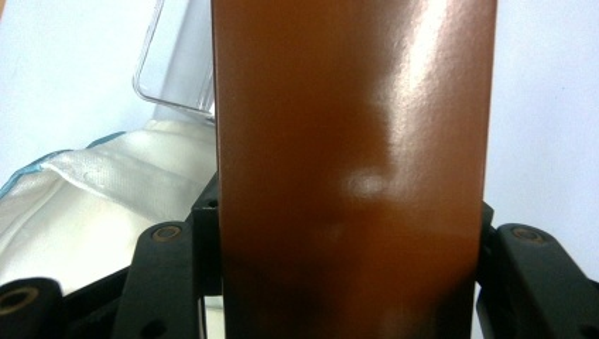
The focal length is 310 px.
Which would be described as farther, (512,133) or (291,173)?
(512,133)

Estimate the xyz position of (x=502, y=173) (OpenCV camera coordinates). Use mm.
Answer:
(146, 2, 220)

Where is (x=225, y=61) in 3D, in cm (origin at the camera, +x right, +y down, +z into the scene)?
(-1.6, -2.3, 6.5)

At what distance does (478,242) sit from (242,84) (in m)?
0.064

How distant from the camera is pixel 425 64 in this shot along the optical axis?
63 mm

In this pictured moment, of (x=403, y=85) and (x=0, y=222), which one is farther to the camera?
(x=0, y=222)

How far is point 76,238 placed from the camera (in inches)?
7.77

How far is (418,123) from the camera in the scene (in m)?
0.065

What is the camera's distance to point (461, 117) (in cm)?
6.5

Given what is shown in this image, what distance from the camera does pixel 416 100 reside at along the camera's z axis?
0.210 feet

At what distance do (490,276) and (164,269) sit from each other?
0.242 ft

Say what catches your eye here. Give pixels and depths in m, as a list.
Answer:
- glossy brown box (353, 154): 0.066 m

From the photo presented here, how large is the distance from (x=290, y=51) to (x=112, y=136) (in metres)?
0.137

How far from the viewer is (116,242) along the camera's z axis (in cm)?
20.6

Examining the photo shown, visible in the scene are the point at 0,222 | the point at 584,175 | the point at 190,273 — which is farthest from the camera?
the point at 584,175

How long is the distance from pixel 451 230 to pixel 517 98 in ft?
0.675

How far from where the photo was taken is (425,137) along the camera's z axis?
65 millimetres

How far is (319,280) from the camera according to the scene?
71 mm
